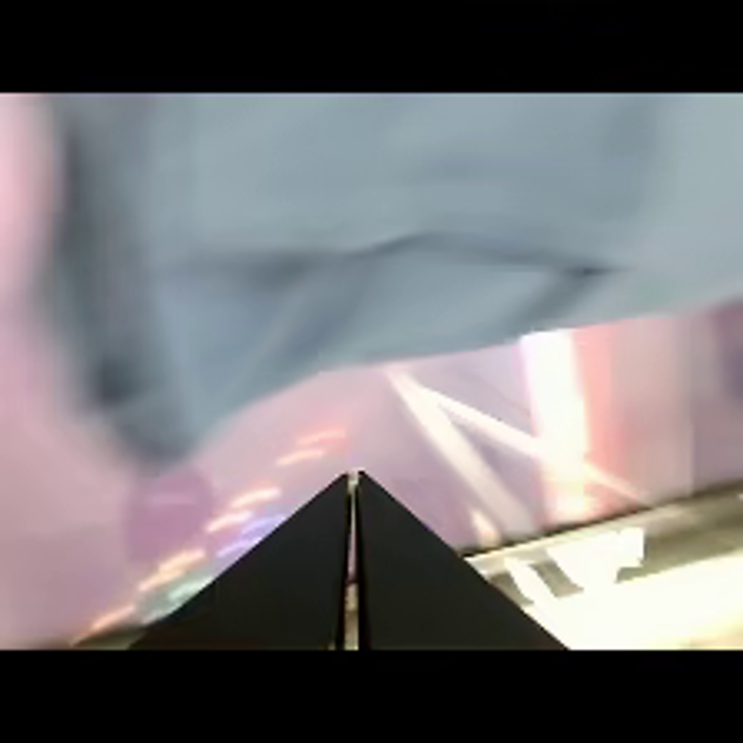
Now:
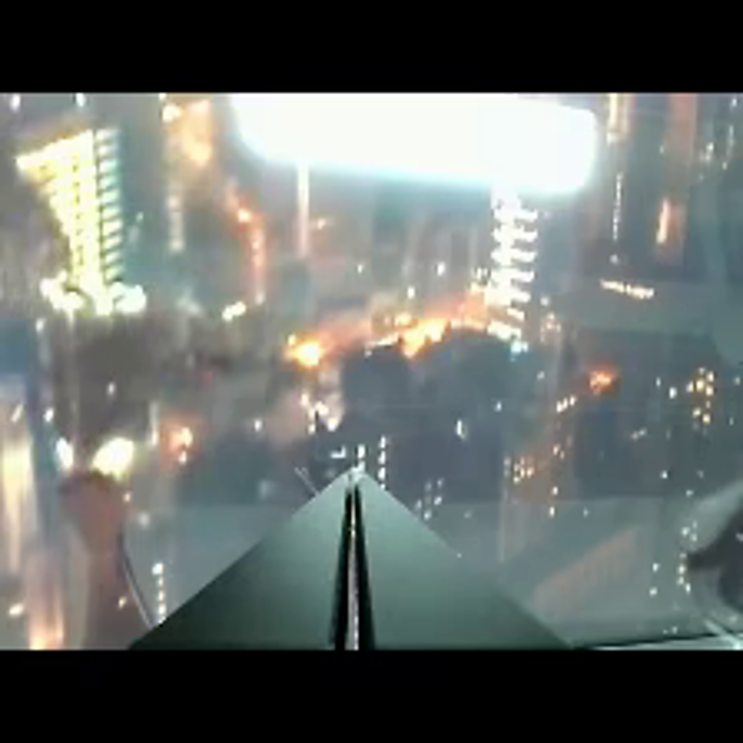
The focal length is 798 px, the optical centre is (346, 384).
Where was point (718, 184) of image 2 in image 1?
out of view
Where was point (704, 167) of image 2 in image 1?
out of view
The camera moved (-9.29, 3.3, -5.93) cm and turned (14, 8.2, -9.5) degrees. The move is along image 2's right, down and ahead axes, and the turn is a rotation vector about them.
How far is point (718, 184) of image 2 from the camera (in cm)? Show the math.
Match in image 1: out of view, so can't triangulate
Depth by eye ≈ 38.2 cm
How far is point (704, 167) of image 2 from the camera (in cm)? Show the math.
Match in image 1: out of view, so can't triangulate
Depth by eye ≈ 37.8 cm
